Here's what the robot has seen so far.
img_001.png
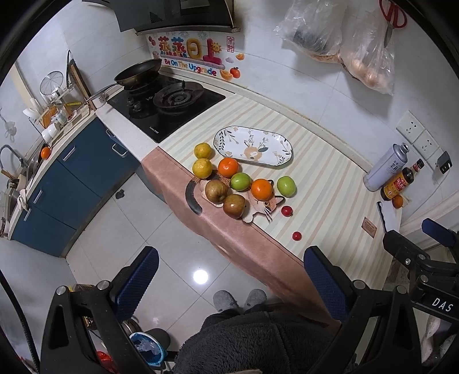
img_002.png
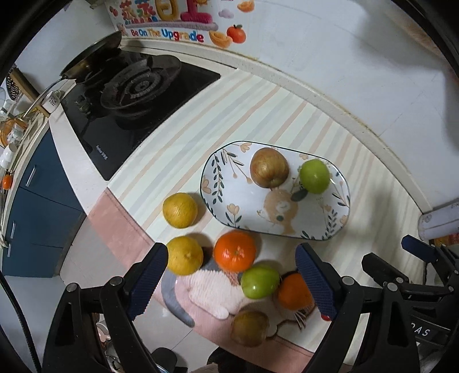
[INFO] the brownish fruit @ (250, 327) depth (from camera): 0.202 m.
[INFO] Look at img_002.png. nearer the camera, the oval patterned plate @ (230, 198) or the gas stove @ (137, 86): The oval patterned plate.
